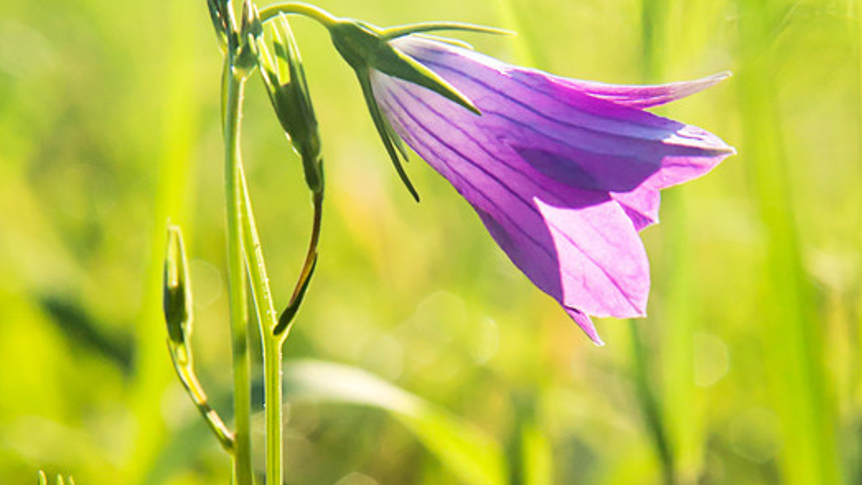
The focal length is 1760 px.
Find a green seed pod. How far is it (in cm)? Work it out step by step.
Location: (292, 99)
Endpoints: (274, 18), (320, 197)
Apparent span = sqrt((320 - 274)**2 + (197 - 18)**2) = 185 px
Physical span ~ 1.1 cm
Depth = focal length * physical span / apparent span = 1760 * 1.1 / 185 = 10.5 cm
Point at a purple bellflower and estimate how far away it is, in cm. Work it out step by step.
Location: (543, 160)
Endpoints: (333, 33), (656, 221)
Apparent span = sqrt((656 - 333)**2 + (221 - 33)**2) = 374 px
Physical span ~ 2.5 cm
Depth = focal length * physical span / apparent span = 1760 * 2.5 / 374 = 11.8 cm
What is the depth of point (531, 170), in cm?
12.0
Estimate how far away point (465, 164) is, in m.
0.121
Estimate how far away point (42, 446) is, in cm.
23.0
